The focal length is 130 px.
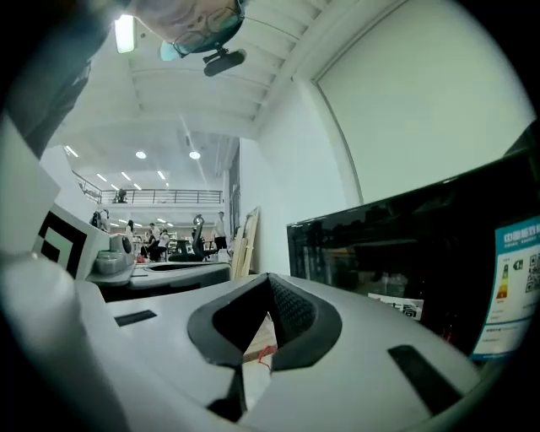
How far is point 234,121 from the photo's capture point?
5.725ft

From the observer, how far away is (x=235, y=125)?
1766mm

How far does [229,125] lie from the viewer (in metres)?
1.719

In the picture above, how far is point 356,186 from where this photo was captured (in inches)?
29.08

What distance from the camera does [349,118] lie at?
29.33 inches

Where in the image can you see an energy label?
(517, 278)

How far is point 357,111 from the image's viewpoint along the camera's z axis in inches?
26.67

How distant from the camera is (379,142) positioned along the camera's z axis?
58.7 cm

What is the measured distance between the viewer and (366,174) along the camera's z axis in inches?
27.11
